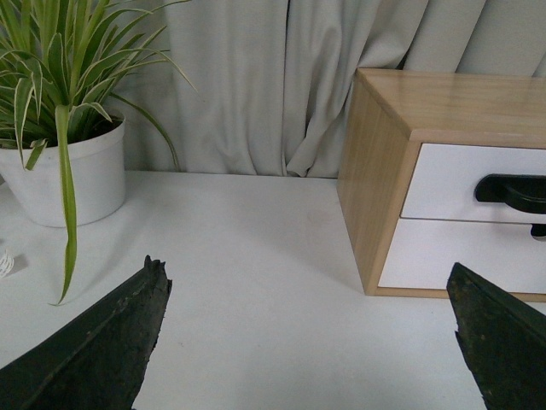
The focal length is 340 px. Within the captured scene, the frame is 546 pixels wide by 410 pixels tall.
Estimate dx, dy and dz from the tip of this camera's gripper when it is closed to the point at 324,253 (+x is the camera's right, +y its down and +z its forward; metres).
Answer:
(0.062, 0.042, 0.372)

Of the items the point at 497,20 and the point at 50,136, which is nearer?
the point at 50,136

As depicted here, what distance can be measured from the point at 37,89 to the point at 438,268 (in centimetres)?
43.2

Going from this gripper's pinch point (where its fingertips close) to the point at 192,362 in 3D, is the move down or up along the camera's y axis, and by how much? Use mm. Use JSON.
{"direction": "down", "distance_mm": 131}

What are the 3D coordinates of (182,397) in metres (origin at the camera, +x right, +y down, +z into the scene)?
(-0.081, 0.168, 0.303)

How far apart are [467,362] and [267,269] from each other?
360mm

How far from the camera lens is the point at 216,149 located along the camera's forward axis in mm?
621

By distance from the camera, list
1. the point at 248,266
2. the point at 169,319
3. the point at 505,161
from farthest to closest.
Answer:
the point at 248,266 → the point at 169,319 → the point at 505,161

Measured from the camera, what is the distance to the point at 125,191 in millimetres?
582

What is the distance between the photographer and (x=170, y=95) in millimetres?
566

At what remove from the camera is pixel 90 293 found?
1.291ft

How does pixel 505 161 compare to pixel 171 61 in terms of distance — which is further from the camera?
pixel 171 61

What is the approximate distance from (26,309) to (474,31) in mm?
690

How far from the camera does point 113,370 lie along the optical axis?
0.073m

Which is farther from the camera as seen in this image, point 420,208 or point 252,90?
point 252,90

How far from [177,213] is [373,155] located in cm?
30.9

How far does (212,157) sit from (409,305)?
41.4 cm

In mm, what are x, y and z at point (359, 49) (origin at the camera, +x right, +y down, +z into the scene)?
(126, -231, 490)

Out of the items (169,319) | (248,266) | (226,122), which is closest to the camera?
(169,319)

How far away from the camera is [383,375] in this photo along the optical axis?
32.8 centimetres

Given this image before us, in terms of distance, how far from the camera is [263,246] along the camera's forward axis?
0.481 metres

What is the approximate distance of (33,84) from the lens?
0.924ft

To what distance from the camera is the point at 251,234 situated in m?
0.503

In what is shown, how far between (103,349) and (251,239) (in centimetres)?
42.5

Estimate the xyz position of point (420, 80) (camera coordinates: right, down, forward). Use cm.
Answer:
(19.9, -17.4, 45.7)

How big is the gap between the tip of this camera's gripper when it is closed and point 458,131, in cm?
25.8

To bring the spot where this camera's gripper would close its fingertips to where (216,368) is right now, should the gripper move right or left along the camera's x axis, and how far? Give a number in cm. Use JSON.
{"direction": "left", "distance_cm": 6.5}
